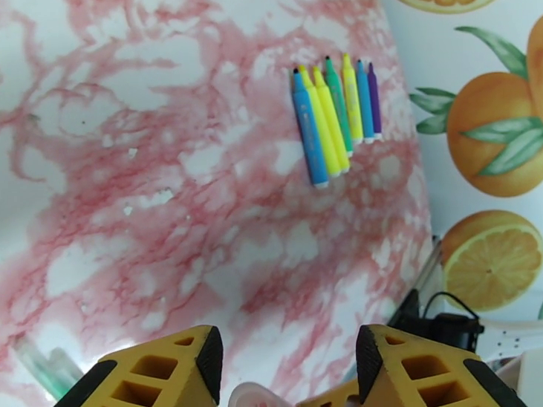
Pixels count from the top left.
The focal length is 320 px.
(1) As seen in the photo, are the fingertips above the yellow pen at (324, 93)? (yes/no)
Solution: No.
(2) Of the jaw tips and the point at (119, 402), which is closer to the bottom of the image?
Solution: The point at (119, 402).
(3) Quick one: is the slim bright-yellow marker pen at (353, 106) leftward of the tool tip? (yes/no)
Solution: No.
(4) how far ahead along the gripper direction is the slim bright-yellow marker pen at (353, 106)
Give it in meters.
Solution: Approximately 0.321 meters.
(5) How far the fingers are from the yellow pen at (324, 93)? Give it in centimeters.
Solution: Approximately 28.2 centimeters.
